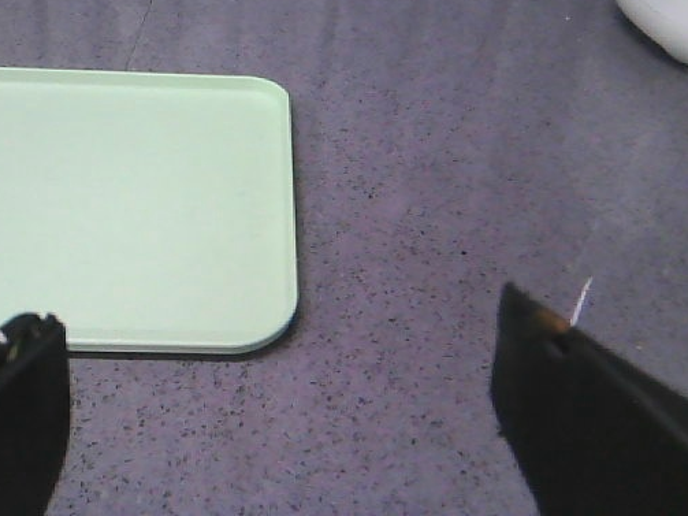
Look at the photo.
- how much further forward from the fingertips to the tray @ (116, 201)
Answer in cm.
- 28.5 centimeters
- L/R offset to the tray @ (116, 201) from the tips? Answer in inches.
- Left 3.7 inches
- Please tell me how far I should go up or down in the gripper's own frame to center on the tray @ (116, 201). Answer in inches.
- Down 3.7 inches
